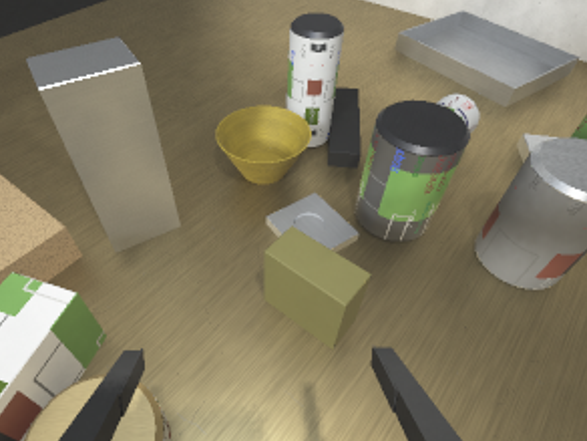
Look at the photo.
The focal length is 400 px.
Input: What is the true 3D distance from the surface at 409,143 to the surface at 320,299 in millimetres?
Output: 136
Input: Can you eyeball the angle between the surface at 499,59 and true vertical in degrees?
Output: 90
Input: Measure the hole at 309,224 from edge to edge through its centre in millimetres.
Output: 31
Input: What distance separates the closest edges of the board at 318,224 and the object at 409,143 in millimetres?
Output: 12
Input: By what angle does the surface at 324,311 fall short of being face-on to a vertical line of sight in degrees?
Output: 90
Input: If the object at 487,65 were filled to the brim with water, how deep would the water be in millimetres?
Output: 25
